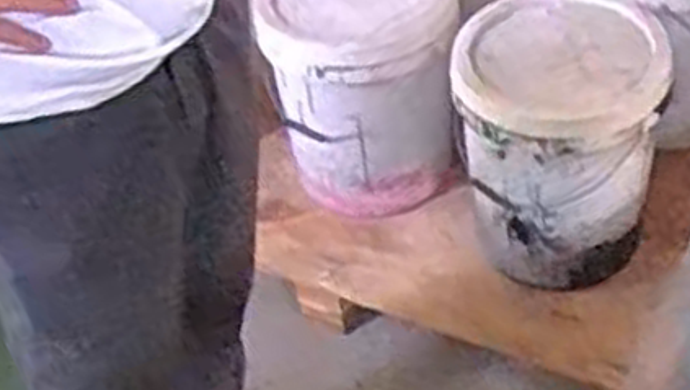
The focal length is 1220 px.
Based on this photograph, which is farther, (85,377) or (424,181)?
(424,181)

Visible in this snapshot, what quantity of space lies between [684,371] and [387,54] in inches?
41.00

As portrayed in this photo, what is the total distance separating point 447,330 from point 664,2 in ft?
1.977

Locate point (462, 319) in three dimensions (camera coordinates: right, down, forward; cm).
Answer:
(18.1, 19.1, 186.2)

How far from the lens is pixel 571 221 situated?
169.5cm

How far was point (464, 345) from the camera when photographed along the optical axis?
1860 mm

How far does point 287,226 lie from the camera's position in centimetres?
195.0

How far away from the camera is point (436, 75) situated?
1.722 m

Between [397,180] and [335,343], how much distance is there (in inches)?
10.81

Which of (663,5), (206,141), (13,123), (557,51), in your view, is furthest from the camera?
(663,5)

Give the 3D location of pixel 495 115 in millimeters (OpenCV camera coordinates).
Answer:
(205, -109, 1653)

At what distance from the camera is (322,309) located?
1.918 metres

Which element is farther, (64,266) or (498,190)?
(498,190)

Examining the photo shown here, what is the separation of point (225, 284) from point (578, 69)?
61.4 cm

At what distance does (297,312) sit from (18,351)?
0.732 m

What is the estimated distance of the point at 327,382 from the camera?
1894 mm

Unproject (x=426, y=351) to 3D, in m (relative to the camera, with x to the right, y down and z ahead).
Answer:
(0.127, 0.243, 1.877)

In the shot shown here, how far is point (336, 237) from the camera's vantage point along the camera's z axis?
6.346ft

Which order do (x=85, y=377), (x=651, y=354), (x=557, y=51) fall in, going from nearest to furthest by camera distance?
(x=651, y=354) → (x=85, y=377) → (x=557, y=51)

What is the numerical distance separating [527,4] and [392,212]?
0.402 metres

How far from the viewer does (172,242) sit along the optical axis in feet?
3.976

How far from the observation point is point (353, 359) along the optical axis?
189.5 centimetres

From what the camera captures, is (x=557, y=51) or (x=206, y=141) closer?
(x=206, y=141)
